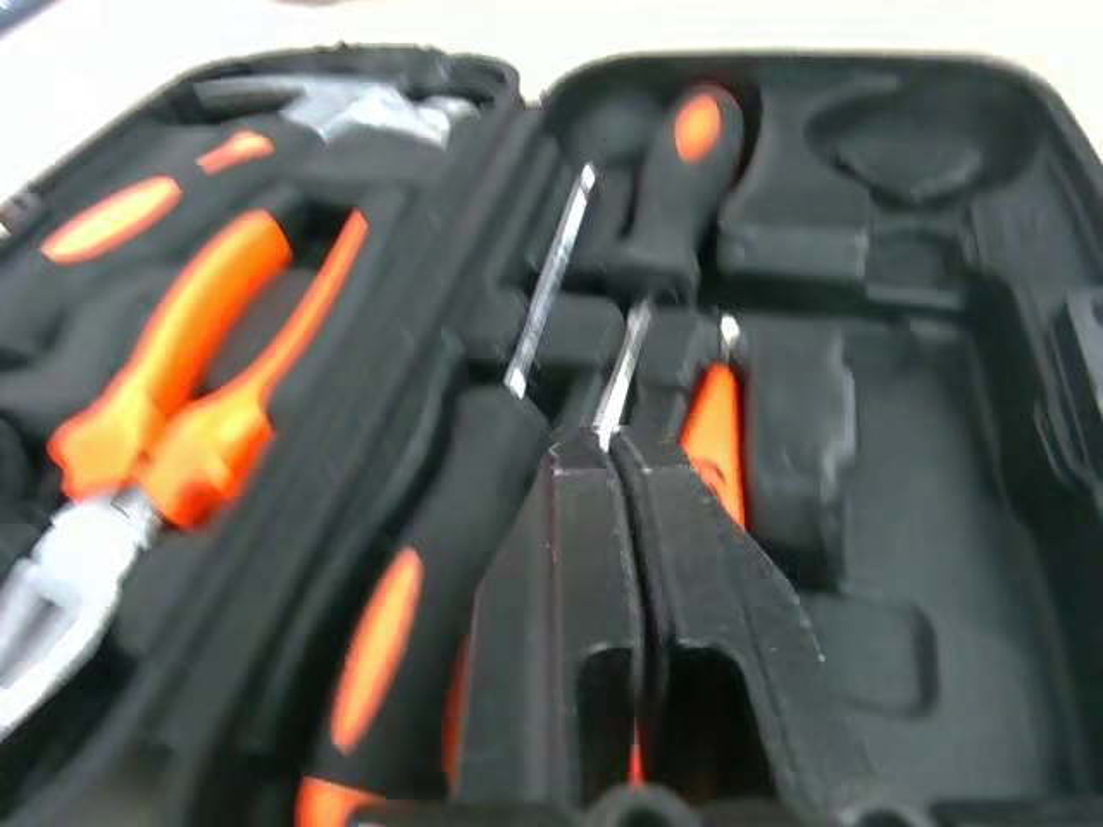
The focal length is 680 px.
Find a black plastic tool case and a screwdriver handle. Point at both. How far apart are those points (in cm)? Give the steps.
Black plastic tool case: at (902, 250), depth ≈ 15.4 cm
Screwdriver handle: at (691, 162), depth ≈ 17.1 cm
Gap in the image plane ≈ 5.2 cm
Depth gap = 17.1 − 15.4 = 1.7 cm
Distance = √(gap in the image plane² + depth gap²) = √(5.2² + 1.7²) = 5.5 cm
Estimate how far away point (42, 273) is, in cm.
16.1
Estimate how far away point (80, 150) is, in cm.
20.1
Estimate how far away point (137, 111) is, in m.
0.216
